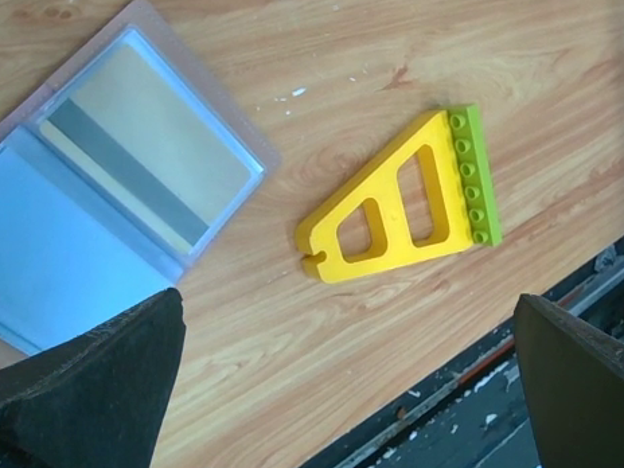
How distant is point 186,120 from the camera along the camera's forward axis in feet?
0.908

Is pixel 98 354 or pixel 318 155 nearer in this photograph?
pixel 98 354

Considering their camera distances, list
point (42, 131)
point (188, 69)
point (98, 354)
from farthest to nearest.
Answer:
point (188, 69) → point (42, 131) → point (98, 354)

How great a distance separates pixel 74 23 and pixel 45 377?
0.676 ft

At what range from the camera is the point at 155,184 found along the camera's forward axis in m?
0.272

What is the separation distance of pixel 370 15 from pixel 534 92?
0.169m

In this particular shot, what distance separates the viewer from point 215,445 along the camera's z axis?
0.318 meters

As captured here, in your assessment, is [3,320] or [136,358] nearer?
[136,358]

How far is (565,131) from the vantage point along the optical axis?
18.41 inches

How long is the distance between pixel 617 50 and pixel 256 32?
364 millimetres

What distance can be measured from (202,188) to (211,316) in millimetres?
68

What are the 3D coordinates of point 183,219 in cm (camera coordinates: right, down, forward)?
(-6.1, -0.7, 28.2)

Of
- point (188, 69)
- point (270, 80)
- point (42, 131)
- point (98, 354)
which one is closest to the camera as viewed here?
point (98, 354)

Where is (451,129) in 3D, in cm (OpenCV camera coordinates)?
(8.9, -6.7, 36.8)

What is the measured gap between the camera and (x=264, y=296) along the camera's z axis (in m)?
0.324

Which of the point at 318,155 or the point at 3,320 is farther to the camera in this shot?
the point at 318,155

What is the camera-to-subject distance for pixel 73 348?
105 mm

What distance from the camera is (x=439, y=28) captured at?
0.372m

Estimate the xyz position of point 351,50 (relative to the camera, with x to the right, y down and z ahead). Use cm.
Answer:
(2.3, -10.6, 33.6)

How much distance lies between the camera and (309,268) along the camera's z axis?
330 millimetres

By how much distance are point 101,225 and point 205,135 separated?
6.4 cm

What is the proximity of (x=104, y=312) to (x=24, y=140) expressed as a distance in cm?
8.0

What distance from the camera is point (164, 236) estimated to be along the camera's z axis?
0.910ft
